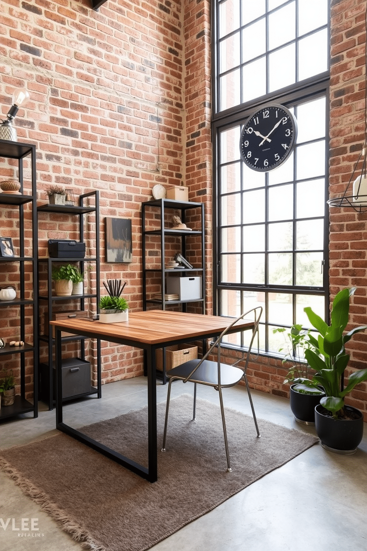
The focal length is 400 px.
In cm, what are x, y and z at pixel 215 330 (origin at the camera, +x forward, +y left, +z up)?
(239, -19, -33)

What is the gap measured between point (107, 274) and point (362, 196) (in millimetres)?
2429

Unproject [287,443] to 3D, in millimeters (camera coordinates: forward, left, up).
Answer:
(2564, -674, -1084)

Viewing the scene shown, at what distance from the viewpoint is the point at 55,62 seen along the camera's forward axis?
3533 mm

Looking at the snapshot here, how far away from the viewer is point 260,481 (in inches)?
84.1

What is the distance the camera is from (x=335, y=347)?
99.6 inches

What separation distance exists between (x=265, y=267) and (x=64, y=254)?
1842mm

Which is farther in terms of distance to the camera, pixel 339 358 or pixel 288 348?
pixel 288 348

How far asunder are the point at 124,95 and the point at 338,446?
3.64m

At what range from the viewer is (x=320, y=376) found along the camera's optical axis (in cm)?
272

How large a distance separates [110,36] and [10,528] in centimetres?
409

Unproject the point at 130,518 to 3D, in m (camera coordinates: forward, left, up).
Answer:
(1.82, 0.25, -1.11)

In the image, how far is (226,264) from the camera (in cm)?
425

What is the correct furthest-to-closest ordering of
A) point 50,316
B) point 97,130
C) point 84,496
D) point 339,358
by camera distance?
point 97,130
point 50,316
point 339,358
point 84,496

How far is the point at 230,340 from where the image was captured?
4168 millimetres

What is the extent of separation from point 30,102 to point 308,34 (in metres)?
2.46

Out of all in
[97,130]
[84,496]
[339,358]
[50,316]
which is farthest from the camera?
[97,130]

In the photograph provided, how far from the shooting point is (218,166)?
4.32m

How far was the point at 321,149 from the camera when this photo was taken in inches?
131

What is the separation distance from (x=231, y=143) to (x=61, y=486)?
347 centimetres

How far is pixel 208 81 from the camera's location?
4328mm

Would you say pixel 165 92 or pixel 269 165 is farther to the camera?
pixel 165 92

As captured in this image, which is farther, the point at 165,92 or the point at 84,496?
the point at 165,92
